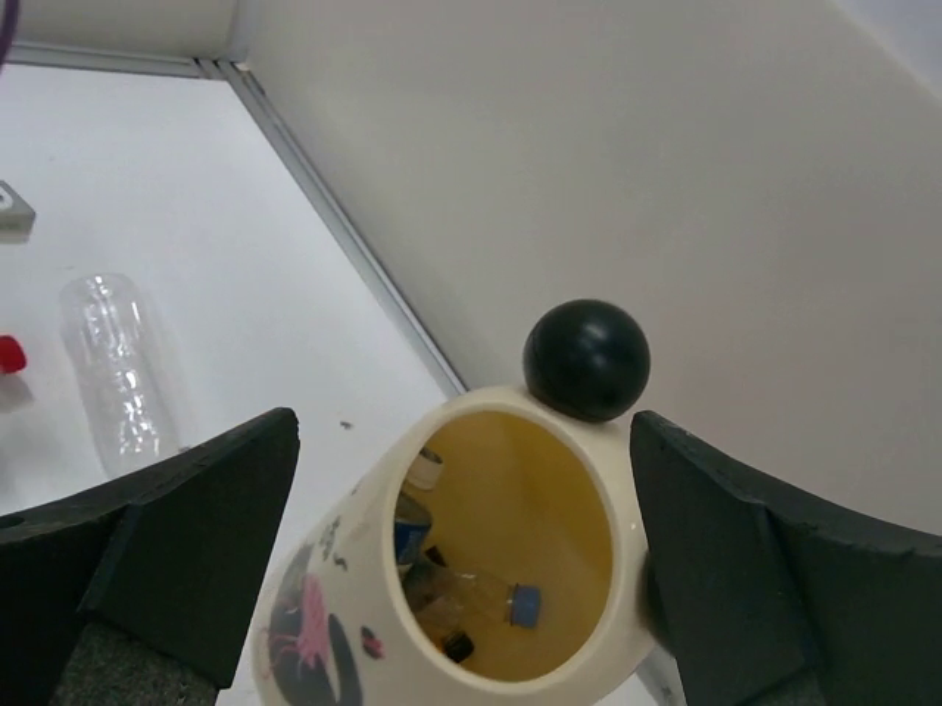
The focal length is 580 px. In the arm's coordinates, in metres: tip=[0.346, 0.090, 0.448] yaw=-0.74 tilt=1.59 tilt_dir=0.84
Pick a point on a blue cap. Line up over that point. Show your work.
Blue cap: at (524, 602)
Going straight down, the gripper lands at: (167, 697)
Error right in the image ~ 0.222 m
Error up in the image ~ 0.067 m
Image right, in the arm's axes = (cos(yaw), sin(yaw)) = (cos(-0.74), sin(-0.74)) = (0.738, -0.674)
Image up, in the arm's axes = (-sin(yaw), cos(yaw)) = (0.674, 0.738)
Move = error right * image right + error up * image up = 0.222 * (0.738, -0.674) + 0.067 * (0.674, 0.738) = (0.209, -0.100) m
Goal = tip + move = (0.346, 0.090) + (0.209, -0.100) = (0.555, -0.010) m
Distance to move = sqrt(0.209**2 + (-0.100)**2) = 0.232 m
Already lined up (within 0.02 m)? 0.232 >= 0.02, so no
